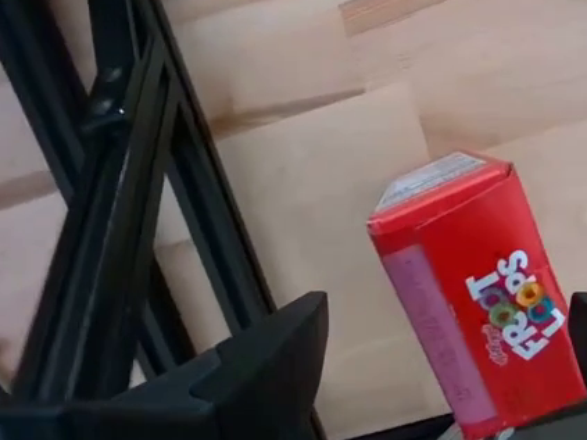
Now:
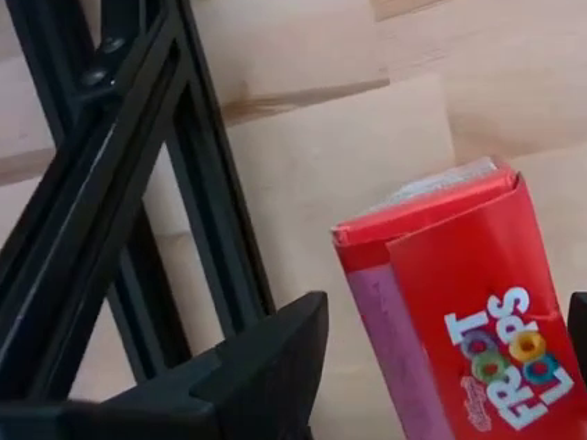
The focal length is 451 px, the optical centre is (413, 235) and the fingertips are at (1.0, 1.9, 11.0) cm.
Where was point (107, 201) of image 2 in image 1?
[130, 220]
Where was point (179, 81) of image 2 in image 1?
[172, 102]
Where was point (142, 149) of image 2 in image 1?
[152, 170]
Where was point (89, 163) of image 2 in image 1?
[112, 187]
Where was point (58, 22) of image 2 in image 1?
[45, 52]
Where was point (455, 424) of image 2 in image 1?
[480, 363]
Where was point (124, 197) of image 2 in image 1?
[144, 215]
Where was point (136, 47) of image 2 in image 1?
[135, 75]
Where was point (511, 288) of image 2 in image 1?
[513, 251]
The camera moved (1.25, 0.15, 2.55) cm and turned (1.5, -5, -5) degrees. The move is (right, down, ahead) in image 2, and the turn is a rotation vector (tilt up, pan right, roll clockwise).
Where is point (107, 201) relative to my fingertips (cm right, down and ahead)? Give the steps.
Match in image 1: (130, 220)
Lens distortion: small
With the camera's turn undone = (130, 220) rotated by (-1.5, 5, 5) degrees = (184, 211)
Disparity in x = 184 - 107 = 77 px
Pixels from centre = 184 - 413 = -229 px
Depth = (focal length * move right - pixels from centre * move ahead) / disparity = (451 * 1.25 - (-229) * 2.55) / 77 = (563.75 - (-583.95)) / 77 = 1147.7 / 77 = 14.9 cm
Right of the camera = (x - centre x) * depth / focal length = (107 - 413) * 14.9 / 451 = -10.1 cm
Down from the camera = (y - centre y) * depth / focal length = (201 - 235) * 14.9 / 451 = -1.1 cm
Offset = (right, down, depth) - fingertips = (-10.1, -1.1, 14.9) - (1.0, 1.9, 11.0) = (-11.1, -3.0, 3.9) cm
Between the fingers? no
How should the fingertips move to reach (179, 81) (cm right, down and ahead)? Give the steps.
Match in image 1: (172, 102)
Lens distortion: small
With the camera's turn undone = (172, 102) rotated by (-1.5, 5, 5) degrees = (233, 102)
Disparity in x = 233 - 179 = 54 px
Pixels from centre = 233 - 413 = -180 px
Depth = (focal length * move right - pixels from centre * move ahead) / disparity = (451 * 1.25 - (-180) * 2.55) / 54 = (563.75 - (-459)) / 54 = 1022.75 / 54 = 18.9 cm
Right of the camera ≈ -9.9 cm
Down from the camera ≈ -6.6 cm
Offset = (right, down, depth) - fingertips = (-9.9, -6.6, 18.9) - (1.0, 1.9, 11.0) = (-10.9, -8.5, 7.9) cm
Between the fingers? no
